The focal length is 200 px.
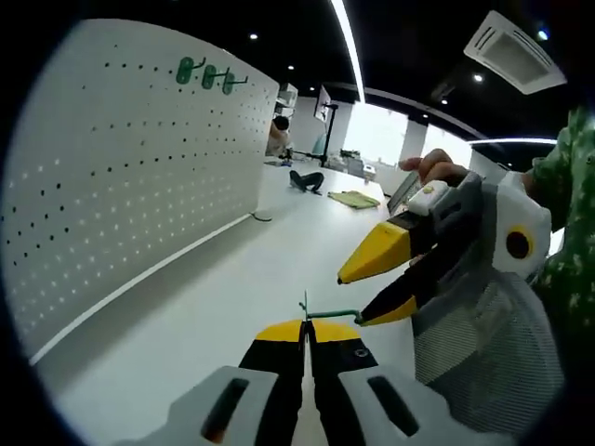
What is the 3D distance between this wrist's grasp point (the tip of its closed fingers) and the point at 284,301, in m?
0.169

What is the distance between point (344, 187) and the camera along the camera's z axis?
119.5cm

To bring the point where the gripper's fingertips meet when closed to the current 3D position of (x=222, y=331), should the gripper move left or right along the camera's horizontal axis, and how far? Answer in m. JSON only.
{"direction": "left", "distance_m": 0.098}

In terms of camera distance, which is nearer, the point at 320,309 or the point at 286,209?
the point at 320,309

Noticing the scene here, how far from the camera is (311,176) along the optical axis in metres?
0.931

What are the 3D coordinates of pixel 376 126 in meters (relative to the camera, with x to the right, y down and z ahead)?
(2.068, -2.902, 4.817)

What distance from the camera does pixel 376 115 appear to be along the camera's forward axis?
4.705m

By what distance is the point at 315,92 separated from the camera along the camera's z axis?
4.768 m

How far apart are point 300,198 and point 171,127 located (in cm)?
59.6

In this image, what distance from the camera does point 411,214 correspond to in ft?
0.381

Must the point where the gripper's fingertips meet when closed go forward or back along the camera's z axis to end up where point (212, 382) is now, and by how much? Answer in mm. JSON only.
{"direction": "back", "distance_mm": 79}

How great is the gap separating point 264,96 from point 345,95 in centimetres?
567.1

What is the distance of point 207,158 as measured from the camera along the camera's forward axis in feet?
1.003

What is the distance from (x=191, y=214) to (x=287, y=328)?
1.011 ft

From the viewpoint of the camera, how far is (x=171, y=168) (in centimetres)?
23.8

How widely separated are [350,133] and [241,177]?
216.72 inches

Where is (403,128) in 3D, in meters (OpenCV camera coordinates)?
(2.894, -2.877, 4.615)

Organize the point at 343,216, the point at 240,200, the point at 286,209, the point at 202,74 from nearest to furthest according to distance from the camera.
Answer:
the point at 202,74, the point at 240,200, the point at 286,209, the point at 343,216

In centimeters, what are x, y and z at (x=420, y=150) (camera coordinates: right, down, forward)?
(340.3, -225.0, 466.9)

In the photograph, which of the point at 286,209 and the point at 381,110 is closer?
the point at 286,209

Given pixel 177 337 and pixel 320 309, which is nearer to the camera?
pixel 177 337

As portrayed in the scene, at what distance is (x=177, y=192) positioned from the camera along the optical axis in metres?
0.265

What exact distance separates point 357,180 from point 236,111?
143.9 centimetres

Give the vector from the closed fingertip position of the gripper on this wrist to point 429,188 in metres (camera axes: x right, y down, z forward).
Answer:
(0.089, -0.078, -0.010)

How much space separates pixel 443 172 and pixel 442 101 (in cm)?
480.7

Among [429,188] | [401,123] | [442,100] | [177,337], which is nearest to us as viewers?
[429,188]

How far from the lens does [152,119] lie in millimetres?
169
